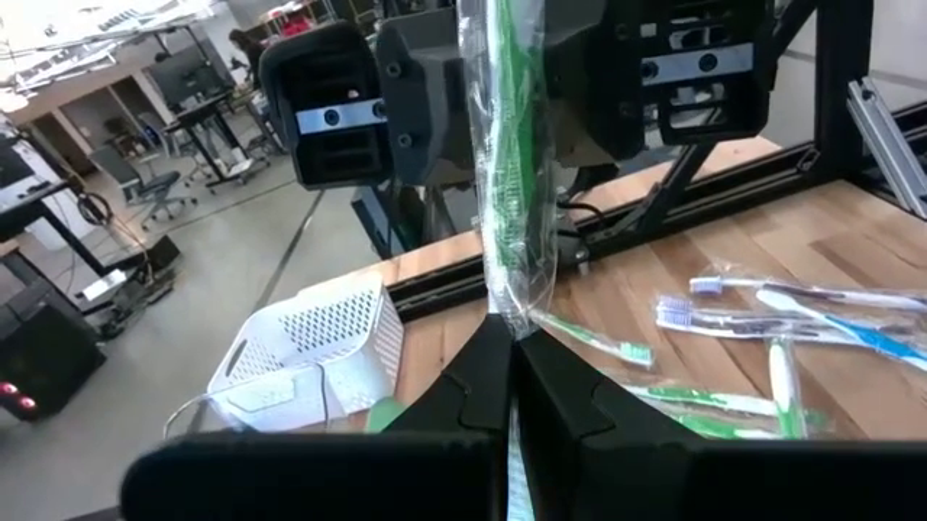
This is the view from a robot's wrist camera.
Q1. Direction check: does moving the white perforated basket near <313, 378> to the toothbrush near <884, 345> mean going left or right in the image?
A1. Right.

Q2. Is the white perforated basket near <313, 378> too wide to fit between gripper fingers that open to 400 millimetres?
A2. Nope.

